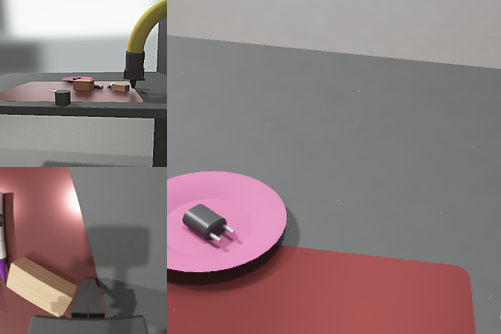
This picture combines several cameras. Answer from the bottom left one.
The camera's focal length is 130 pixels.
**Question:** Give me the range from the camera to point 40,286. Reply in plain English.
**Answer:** Around 11.9 centimeters.

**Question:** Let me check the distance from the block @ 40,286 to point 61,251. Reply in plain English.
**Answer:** I get 4.2 centimeters.

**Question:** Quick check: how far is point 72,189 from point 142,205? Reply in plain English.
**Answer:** Roughly 7.2 centimeters in a straight line.

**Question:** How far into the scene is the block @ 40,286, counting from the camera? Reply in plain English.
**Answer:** Around 11.8 centimeters.

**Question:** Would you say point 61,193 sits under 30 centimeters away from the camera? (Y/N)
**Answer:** Y

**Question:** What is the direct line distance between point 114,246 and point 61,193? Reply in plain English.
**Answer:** Looks like 7.7 centimeters.

